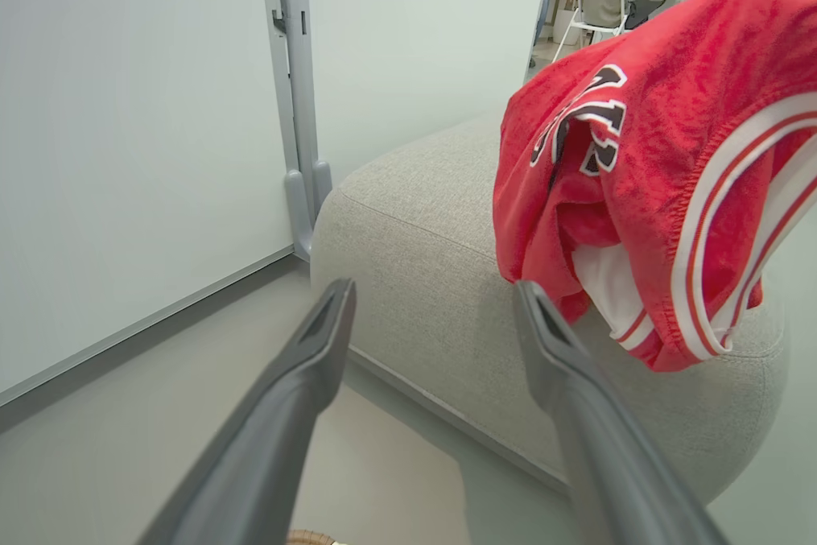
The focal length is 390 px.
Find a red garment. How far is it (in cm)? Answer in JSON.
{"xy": [685, 131], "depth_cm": 18.6}
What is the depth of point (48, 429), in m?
0.532
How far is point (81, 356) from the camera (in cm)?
56.5
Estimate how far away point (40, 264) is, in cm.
48.1
